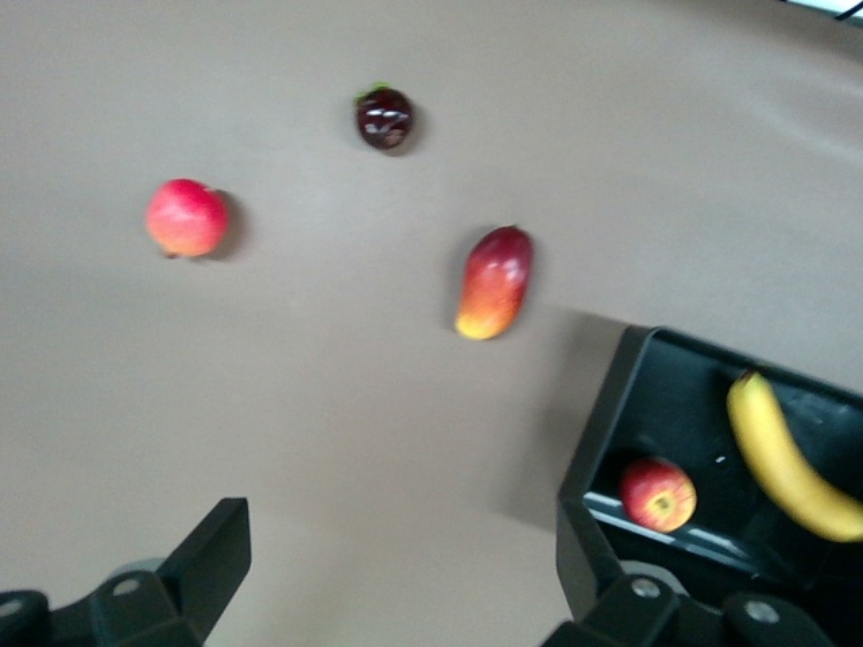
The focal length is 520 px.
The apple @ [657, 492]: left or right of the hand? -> right
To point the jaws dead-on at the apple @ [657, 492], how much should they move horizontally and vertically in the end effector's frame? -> right 229 mm; down 130 mm
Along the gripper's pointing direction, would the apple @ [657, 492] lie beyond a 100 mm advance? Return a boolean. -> true
